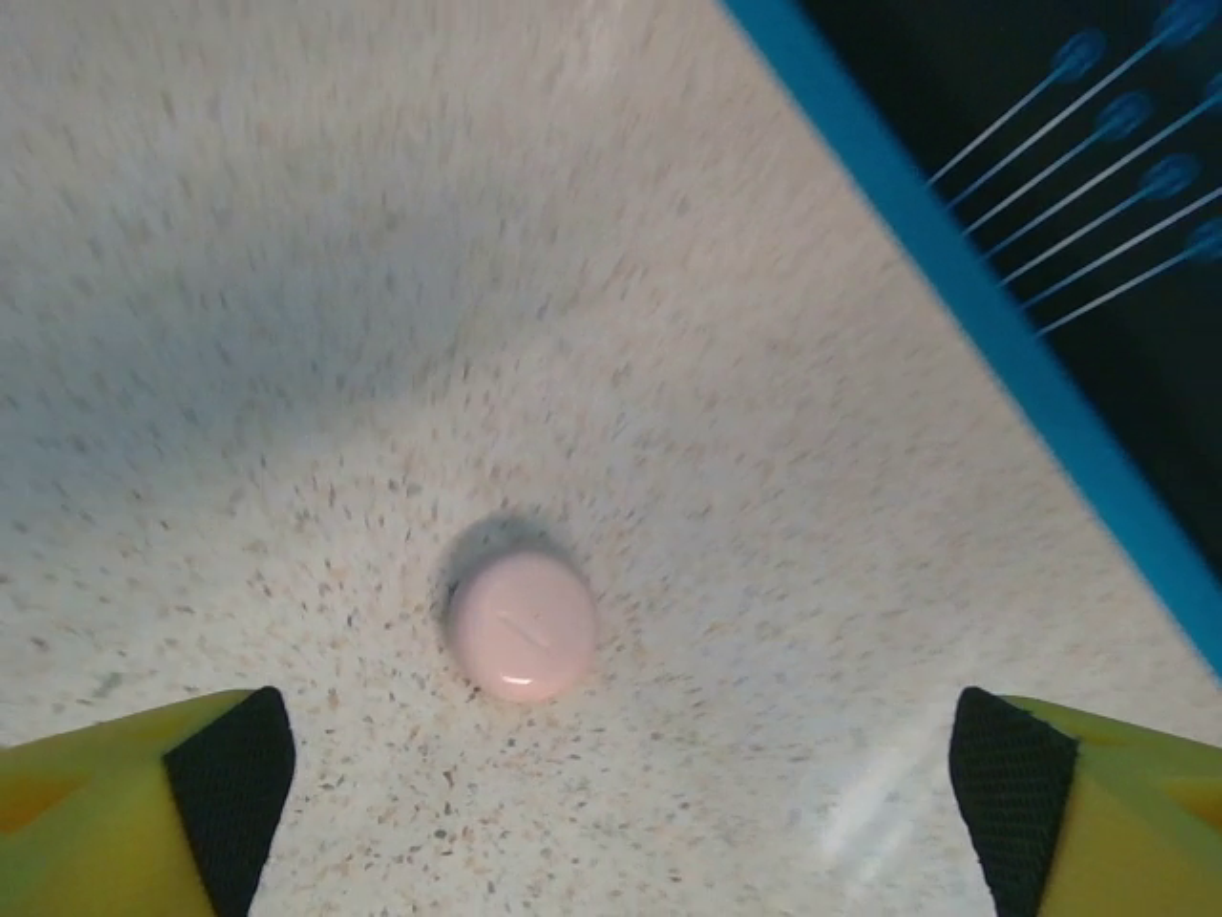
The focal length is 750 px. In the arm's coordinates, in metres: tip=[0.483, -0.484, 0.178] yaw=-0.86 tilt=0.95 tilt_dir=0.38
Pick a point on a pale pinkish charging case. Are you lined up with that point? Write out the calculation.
Pale pinkish charging case: pixel (524, 625)
Spot straight below the gripper: (413, 755)
Gap right in the picture: about 0.026 m
Gap up in the picture: about 0.038 m
Picture right, in the arm's axes = (cos(yaw), sin(yaw)) = (cos(-0.86), sin(-0.86)) = (0.652, -0.758)
Picture up, in the arm's axes = (-sin(yaw), cos(yaw)) = (0.758, 0.652)
Move = gap right * picture right + gap up * picture up = 0.026 * (0.652, -0.758) + 0.038 * (0.758, 0.652) = (0.046, 0.005) m
Goal = tip + move = (0.483, -0.484) + (0.046, 0.005) = (0.529, -0.479) m
Length of the move = sqrt(0.046^2 + 0.005^2) = 0.046 m
Lined up (within 0.02 m)? 0.046 >= 0.02, so no
